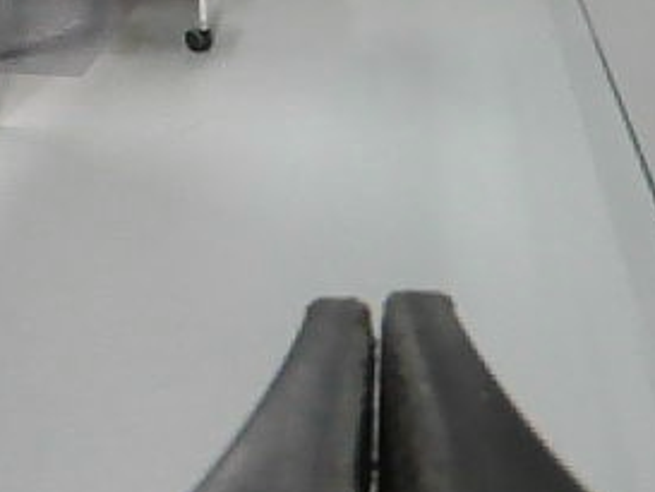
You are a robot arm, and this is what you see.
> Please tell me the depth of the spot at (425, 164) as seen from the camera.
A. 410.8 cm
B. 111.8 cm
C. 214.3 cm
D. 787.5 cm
C.
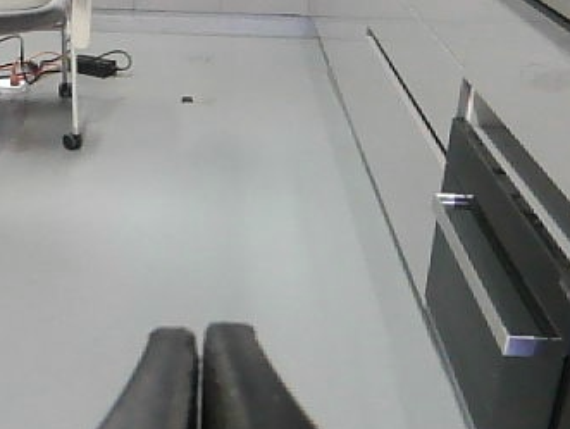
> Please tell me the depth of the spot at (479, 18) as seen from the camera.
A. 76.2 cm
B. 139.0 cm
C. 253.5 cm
B.
